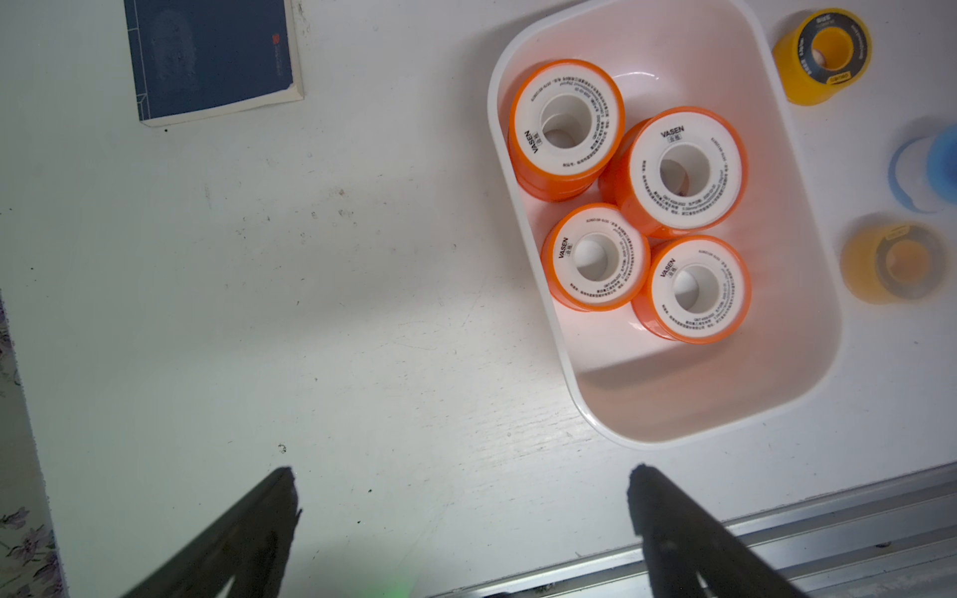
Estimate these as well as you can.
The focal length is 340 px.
Q: To aim at the yellow spool at (x=822, y=55), must I shift up or down in what my camera sees?
A: The gripper should go up.
Q: What is the distance that the fingertips are from the orange sealing tape spool at (x=566, y=121)?
A: I'd put it at 21.6 centimetres.
Q: How far laterally do the gripper fingers have to travel to be aligned with the yellow spool at (x=822, y=55)?
A: Around 26.1 centimetres to the right.
